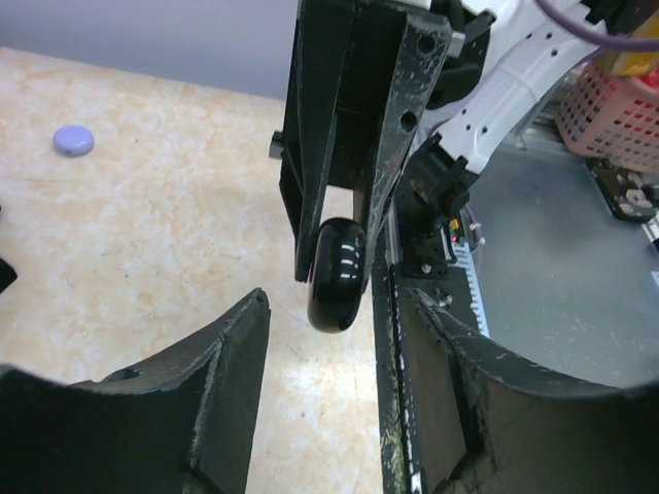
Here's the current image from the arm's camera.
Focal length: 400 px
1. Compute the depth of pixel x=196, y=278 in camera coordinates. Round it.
19 in
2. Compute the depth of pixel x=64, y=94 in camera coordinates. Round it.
24 in
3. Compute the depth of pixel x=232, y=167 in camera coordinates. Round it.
24 in
